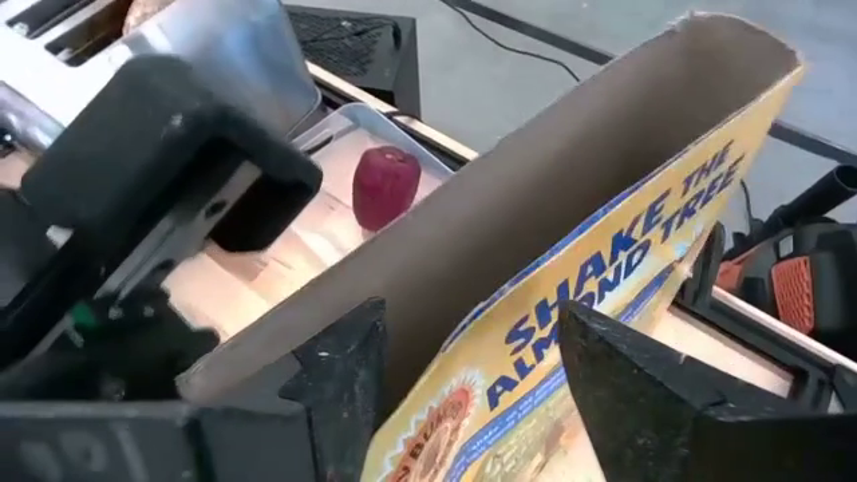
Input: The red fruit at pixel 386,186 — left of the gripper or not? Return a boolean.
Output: true
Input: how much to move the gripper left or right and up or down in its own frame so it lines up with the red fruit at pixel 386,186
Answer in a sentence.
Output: Shift 0.06 m to the left and 0.04 m down.
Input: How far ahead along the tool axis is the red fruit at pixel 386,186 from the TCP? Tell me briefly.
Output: 0.30 m or so.
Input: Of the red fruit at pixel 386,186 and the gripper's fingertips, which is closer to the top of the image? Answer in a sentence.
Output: The red fruit at pixel 386,186 is closer to the top edge than the gripper's fingertips.
